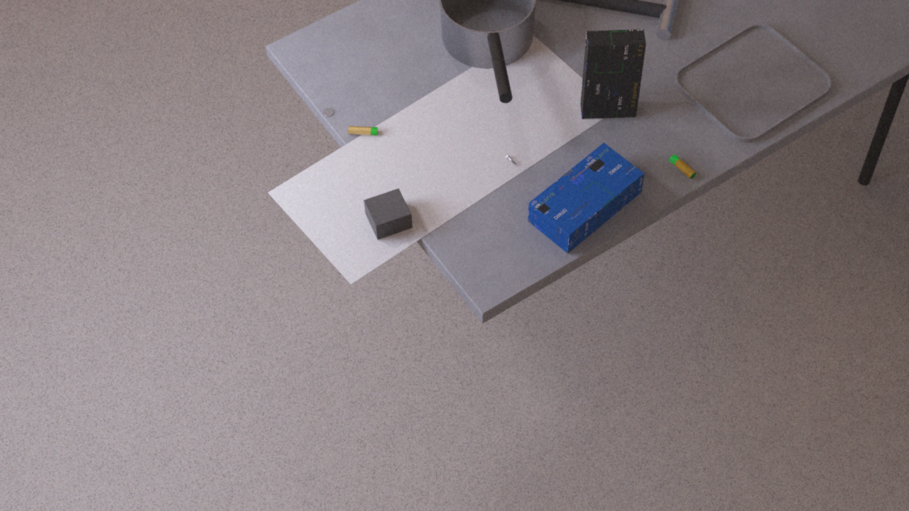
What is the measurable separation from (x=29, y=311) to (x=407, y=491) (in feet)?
3.186

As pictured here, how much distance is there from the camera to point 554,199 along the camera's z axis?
2.298m

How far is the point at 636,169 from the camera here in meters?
2.328

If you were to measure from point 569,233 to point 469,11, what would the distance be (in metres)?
0.555

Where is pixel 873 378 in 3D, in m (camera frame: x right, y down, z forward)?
(0.905, 0.266, 3.079)

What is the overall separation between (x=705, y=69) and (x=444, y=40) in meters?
0.464

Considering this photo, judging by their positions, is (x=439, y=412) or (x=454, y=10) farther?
(x=439, y=412)

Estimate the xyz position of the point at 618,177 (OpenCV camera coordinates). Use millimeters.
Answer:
(268, -127, 2320)

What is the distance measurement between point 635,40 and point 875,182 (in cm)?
129.0

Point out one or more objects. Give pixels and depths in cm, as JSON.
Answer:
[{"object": "battery", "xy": [682, 166], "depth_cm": 238.0}]

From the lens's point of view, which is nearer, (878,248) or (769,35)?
(769,35)

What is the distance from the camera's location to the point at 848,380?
121.14 inches

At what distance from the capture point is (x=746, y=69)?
2.510 metres

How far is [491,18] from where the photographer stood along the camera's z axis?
2.588 metres

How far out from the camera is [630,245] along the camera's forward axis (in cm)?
328.5

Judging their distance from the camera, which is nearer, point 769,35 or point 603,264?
point 769,35

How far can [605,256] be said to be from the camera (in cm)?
326.9

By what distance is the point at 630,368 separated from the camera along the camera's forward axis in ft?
10.182
